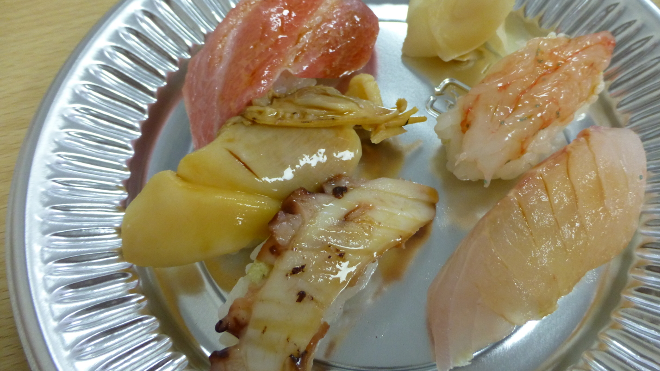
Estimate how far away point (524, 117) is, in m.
0.160
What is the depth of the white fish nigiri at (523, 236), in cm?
15.1
